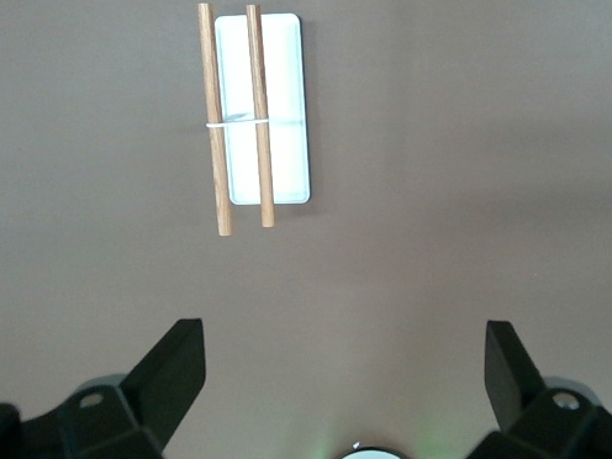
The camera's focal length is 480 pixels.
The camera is 24.3 in above the table.
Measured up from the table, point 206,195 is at 0.0 in.
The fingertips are 18.4 in off the table.
